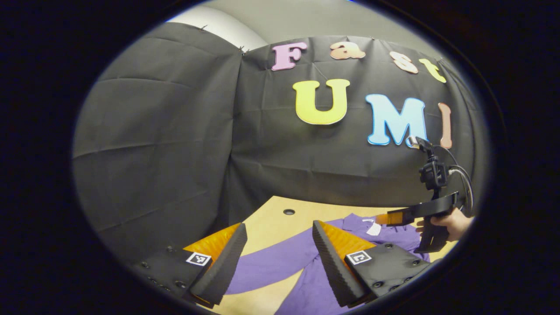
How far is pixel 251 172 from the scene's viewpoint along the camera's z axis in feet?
3.067

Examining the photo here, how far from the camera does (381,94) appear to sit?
18.63 inches

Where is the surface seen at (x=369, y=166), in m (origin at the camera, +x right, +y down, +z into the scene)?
(0.454, 0.030, 0.602)

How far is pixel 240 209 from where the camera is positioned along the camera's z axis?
1.067m

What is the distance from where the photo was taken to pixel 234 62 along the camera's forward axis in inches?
31.82

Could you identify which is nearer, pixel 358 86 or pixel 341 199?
pixel 358 86

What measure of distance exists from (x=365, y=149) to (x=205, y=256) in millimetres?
729

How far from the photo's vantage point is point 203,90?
68.4 centimetres

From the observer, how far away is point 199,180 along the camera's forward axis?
2.540ft

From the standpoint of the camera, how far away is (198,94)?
2.188ft

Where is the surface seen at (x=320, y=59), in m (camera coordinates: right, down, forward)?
(0.247, -0.689, 0.594)

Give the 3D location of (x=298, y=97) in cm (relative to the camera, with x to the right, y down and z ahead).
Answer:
(10.5, -40.9, 71.0)

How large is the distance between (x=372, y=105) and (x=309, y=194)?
649 millimetres

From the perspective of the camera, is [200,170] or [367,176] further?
[200,170]

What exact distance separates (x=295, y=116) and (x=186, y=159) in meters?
0.687

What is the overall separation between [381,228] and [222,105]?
47.17 inches

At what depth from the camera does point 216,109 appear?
818 mm

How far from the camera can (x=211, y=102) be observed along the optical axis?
0.764m

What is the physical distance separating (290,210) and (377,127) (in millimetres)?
629

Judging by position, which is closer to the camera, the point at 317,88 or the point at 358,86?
the point at 358,86

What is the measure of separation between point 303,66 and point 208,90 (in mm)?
626
